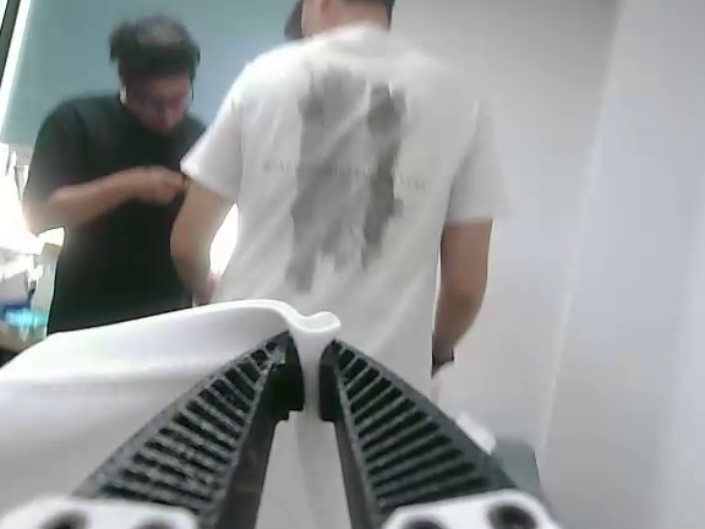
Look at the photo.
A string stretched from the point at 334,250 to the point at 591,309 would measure 125.6 cm.
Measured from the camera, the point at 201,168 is 88.5 cm away.
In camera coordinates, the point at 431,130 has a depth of 80.3 cm.
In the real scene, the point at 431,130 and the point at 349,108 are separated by 12.3 cm, point to point.
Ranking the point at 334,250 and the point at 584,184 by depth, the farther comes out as the point at 584,184.
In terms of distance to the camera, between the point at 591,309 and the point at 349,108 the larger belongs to the point at 591,309.
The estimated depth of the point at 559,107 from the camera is 189.7 cm.
